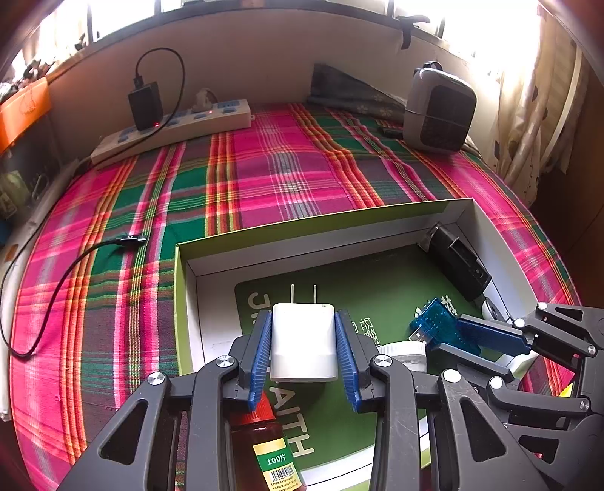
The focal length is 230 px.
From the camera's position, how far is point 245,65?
0.284 metres

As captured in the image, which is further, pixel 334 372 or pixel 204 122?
pixel 204 122

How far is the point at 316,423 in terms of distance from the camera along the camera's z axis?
0.324 feet

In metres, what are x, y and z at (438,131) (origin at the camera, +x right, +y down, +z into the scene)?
(0.194, -0.177, 0.253)

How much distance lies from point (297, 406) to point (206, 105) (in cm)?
37.1

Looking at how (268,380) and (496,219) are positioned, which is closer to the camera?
(268,380)

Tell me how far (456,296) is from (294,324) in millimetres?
128

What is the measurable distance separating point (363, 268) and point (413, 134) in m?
0.241

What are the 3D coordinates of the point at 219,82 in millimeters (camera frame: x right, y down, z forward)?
(-139, -295, 295)

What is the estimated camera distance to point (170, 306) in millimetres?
132

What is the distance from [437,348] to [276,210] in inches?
6.11

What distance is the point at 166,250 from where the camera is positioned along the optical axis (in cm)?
15.6

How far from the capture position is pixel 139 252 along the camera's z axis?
6.03 inches

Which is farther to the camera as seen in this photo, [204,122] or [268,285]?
[204,122]

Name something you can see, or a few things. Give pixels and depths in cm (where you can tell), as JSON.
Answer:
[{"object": "power strip", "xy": [174, 128], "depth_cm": 24.5}, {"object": "red cap", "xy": [258, 412]}, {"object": "white wall charger", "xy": [304, 342], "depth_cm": 10.7}, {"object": "shallow green-rimmed box", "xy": [321, 223], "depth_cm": 14.0}, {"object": "grey heater", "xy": [440, 110], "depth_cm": 22.7}, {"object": "plaid cloth", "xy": [283, 170], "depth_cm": 21.9}]

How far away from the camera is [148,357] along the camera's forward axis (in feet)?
0.363

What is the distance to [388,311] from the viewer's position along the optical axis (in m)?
0.140

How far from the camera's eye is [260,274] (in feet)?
0.488
